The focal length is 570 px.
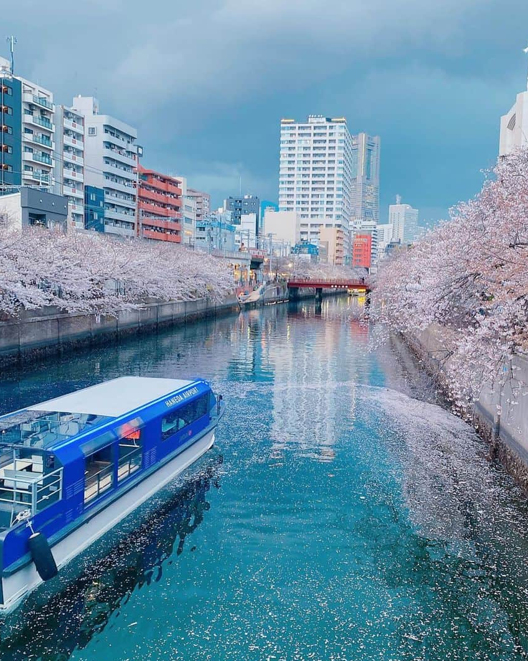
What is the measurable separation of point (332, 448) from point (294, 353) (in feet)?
74.6

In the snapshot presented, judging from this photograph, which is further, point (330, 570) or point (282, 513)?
point (282, 513)

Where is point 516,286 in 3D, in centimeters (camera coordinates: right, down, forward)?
(587, -101, 1312)

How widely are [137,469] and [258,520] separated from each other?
331 centimetres

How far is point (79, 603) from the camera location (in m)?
10.4

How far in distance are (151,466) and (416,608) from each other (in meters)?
7.59

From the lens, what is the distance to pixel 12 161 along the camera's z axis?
6740 cm

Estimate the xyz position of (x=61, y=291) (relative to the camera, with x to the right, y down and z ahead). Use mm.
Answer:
(-14920, -2836, 42239)

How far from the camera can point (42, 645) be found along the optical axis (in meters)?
9.34

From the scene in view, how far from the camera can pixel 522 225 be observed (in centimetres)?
1471

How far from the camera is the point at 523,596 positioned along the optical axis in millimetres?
10658

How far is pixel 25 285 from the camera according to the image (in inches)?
1398

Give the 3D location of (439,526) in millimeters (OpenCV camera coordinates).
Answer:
(4220, 4705, 13585)

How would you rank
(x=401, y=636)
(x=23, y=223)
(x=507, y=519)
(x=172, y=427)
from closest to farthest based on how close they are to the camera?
(x=401, y=636) < (x=507, y=519) < (x=172, y=427) < (x=23, y=223)

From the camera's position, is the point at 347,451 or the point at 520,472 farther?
the point at 347,451

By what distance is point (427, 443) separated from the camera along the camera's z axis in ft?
66.1

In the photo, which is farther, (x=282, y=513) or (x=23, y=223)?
(x=23, y=223)

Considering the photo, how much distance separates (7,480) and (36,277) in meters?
26.9

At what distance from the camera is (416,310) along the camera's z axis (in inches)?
952

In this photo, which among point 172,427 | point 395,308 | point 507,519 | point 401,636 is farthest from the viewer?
point 395,308

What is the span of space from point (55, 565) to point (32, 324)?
91.7 ft

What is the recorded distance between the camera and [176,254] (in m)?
70.3

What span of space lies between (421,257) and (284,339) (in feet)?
53.6
